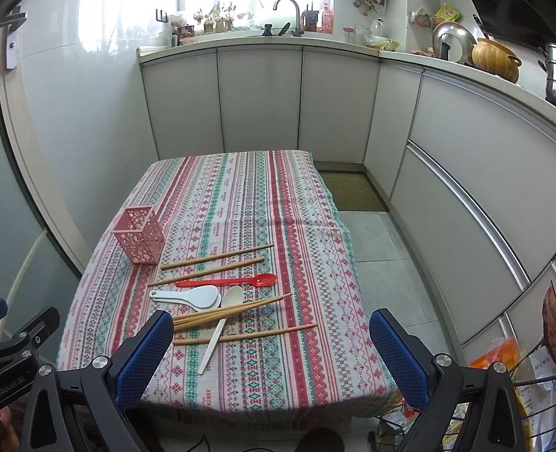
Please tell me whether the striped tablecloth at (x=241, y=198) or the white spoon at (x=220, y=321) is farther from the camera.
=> the striped tablecloth
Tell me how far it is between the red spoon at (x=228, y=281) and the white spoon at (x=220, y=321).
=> 0.084 m
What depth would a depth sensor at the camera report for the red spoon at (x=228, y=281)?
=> 0.416 m
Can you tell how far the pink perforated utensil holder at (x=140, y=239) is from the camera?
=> 0.391 m
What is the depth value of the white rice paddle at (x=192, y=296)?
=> 0.388 m
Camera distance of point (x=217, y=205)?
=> 0.603 m
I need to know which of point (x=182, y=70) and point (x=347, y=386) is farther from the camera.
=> point (x=182, y=70)
